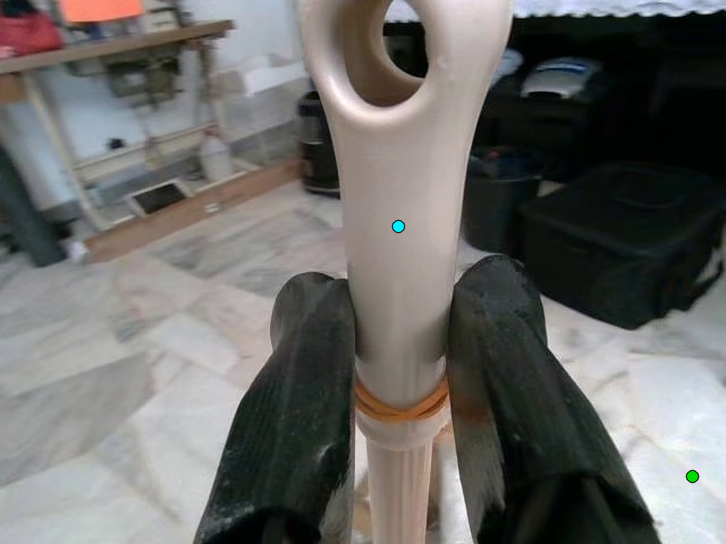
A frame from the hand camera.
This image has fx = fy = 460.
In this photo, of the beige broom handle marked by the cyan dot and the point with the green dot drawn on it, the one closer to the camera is the beige broom handle marked by the cyan dot.
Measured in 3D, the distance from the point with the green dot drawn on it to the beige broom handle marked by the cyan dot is 103.2 centimeters.
